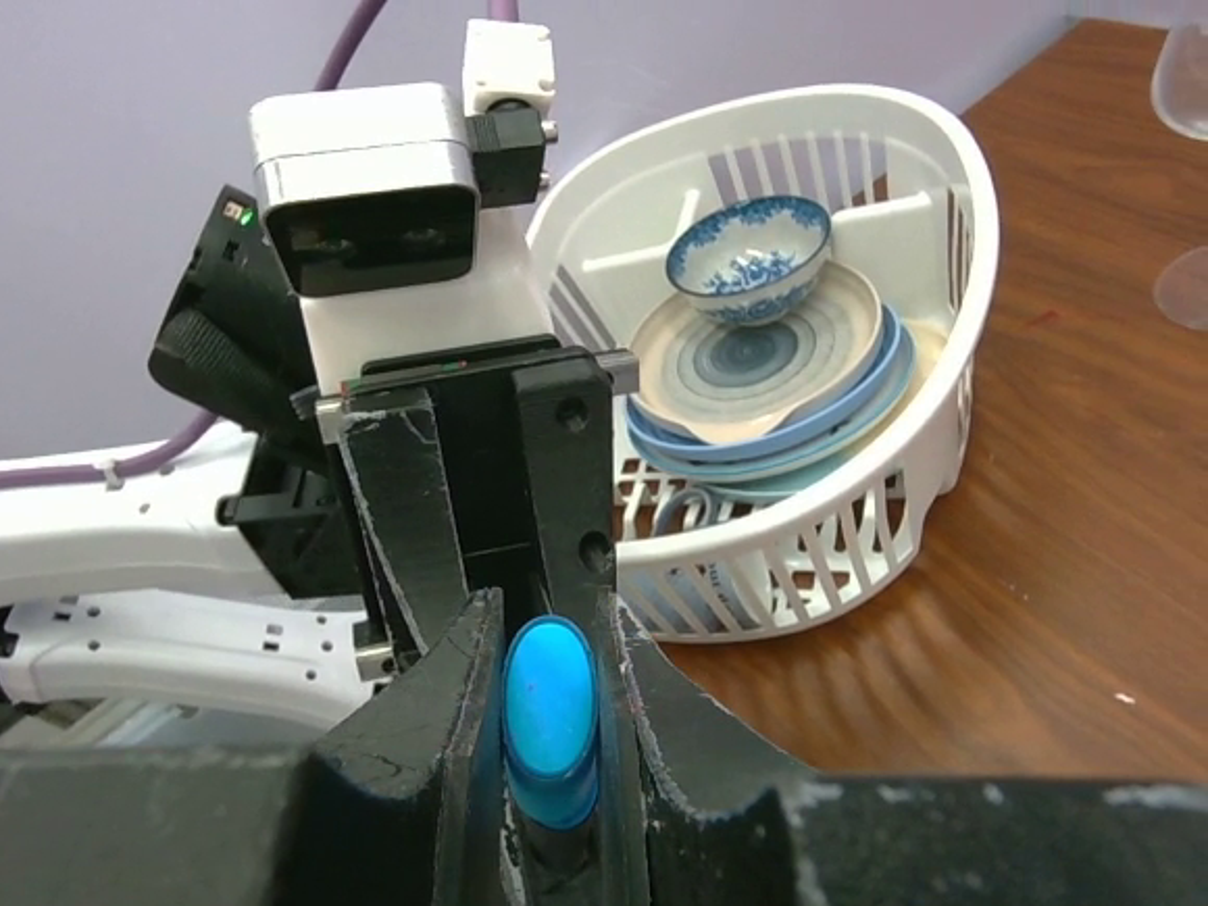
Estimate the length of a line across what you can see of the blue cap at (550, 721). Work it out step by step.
Real span ≈ 3.2 cm
Opposite edges: (550, 617), (550, 827)
Span in the image = 827 - 617 = 210 px
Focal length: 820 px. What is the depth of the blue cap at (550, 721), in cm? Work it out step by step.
Distance from the camera = focal length * real span / span in the image = 820 * 3.2 / 210 = 12.5 cm
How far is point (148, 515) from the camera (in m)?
0.322
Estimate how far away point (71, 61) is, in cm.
50.0
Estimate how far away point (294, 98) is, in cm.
15.1
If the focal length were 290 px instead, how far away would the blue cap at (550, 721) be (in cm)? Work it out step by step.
Distance from the camera = focal length * real span / span in the image = 290 * 3.2 / 210 = 4.4 cm
